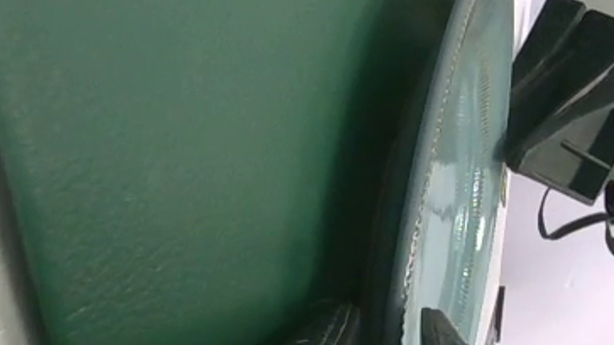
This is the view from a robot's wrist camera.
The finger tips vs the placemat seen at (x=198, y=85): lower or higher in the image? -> In the image, the finger tips appear lower than the placemat seen at (x=198, y=85).
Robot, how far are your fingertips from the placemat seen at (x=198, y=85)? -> Something like 7.2 centimeters.
